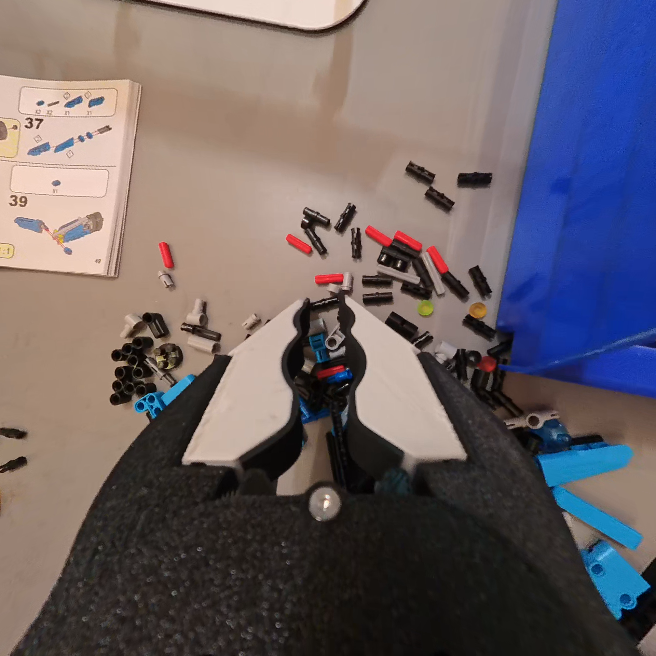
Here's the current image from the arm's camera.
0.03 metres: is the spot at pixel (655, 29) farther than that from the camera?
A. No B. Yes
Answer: B
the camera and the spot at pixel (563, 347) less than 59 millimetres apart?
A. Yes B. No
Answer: B
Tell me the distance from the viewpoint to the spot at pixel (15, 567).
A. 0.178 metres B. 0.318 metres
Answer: A
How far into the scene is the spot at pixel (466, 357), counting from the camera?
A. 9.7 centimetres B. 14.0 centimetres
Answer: B
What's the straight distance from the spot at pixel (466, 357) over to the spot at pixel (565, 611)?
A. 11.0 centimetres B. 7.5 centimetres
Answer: A
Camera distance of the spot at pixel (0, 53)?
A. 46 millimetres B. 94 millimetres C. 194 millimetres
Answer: C
